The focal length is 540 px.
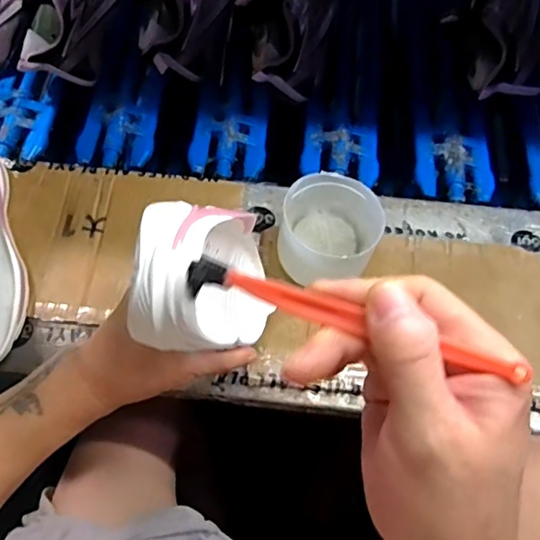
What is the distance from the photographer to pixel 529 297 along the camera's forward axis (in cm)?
56.4

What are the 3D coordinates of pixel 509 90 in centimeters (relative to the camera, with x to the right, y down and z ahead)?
(29.6, -22.4, 67.4)

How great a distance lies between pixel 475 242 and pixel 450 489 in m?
0.42

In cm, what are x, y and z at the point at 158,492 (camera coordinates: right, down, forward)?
(-12.4, 24.3, 61.4)

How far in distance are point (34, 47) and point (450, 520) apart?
68.5 centimetres

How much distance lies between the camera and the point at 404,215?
602mm

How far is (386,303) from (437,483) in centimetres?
6.7

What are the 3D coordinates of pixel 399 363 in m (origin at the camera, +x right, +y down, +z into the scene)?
(0.048, 0.034, 0.209)

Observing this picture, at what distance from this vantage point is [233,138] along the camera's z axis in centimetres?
66.2

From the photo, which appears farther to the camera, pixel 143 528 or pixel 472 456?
pixel 143 528

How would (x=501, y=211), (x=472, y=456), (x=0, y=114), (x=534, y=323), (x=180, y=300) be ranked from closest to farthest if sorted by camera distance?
(x=472, y=456), (x=180, y=300), (x=534, y=323), (x=501, y=211), (x=0, y=114)

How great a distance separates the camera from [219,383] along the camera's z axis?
0.52 m

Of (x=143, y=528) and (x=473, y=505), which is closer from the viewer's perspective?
(x=473, y=505)

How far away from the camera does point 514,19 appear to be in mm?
678

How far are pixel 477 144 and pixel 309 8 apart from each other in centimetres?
27.8

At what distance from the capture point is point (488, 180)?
66.1cm

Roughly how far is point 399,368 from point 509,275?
16.34 inches

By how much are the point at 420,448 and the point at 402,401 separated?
0.02m

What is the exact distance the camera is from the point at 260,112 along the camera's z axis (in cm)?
68.8

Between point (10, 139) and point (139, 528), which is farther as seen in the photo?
point (10, 139)

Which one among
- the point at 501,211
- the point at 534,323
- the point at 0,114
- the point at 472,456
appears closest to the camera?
the point at 472,456

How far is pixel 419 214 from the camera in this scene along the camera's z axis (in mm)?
603

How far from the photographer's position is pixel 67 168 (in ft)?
1.96
